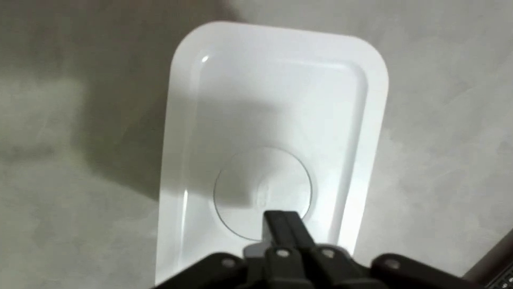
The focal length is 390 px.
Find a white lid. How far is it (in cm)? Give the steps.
Pixel: (278, 122)
Endpoints: (163, 150), (372, 170)
Span in the image = sqrt((372 - 163)^2 + (170 - 150)^2) = 210 px
Physical span: about 10.6 cm
Distance = focal length * physical span / span in the image = 390 * 10.6 / 210 = 19.7 cm
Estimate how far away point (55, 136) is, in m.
0.347
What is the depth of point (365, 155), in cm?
19.5
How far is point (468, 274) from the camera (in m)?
0.399
